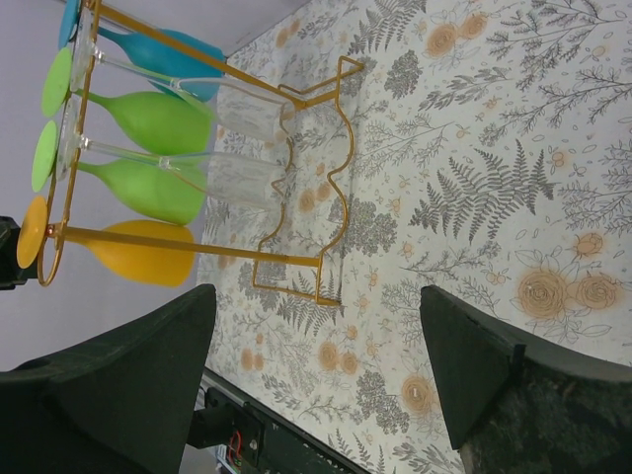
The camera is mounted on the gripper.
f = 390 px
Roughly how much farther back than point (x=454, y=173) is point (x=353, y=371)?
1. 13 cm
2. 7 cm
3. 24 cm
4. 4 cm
2
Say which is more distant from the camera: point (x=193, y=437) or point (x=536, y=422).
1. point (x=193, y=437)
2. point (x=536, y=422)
1
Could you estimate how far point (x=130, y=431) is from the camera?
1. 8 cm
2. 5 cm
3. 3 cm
1
